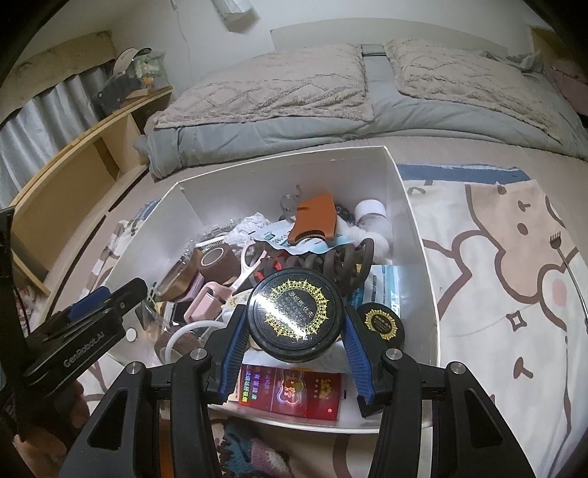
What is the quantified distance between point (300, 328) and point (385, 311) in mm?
111

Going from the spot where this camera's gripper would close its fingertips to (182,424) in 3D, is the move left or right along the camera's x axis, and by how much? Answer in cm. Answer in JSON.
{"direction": "left", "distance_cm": 3.2}

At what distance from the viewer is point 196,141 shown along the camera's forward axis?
22.35 inches

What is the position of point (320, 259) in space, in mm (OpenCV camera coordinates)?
(19, 5, 172)

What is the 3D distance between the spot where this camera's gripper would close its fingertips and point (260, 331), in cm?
3.6

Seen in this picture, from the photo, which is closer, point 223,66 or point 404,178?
point 404,178

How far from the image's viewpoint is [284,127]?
542 millimetres

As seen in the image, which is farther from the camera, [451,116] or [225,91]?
[225,91]

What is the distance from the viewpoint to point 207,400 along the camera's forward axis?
6.0cm

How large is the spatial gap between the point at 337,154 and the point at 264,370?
23.4cm

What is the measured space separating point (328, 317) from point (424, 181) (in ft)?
0.992

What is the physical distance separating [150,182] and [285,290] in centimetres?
79.9

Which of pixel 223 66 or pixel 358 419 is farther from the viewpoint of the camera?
pixel 223 66

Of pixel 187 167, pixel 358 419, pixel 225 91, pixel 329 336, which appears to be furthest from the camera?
pixel 187 167

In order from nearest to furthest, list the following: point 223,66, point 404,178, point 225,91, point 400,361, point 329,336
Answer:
point 400,361
point 329,336
point 404,178
point 225,91
point 223,66

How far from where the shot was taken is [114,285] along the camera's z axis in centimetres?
20.0

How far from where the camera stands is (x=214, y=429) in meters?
0.163

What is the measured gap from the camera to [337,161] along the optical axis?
9.68 inches

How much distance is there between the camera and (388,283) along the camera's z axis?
205 millimetres

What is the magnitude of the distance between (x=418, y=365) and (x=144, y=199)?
29.35 inches

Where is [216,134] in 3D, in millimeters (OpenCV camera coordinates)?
(-229, -342, 563)

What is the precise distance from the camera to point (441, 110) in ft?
1.436

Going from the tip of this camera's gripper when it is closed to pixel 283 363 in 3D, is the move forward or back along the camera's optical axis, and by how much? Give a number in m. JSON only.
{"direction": "forward", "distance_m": 0.028}

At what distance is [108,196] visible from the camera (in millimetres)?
654

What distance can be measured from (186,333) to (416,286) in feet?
0.596

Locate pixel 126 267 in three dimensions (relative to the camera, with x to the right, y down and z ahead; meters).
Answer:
(-0.206, 0.018, 0.219)

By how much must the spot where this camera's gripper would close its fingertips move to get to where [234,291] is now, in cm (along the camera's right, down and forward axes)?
(-6.2, 0.1, 8.7)
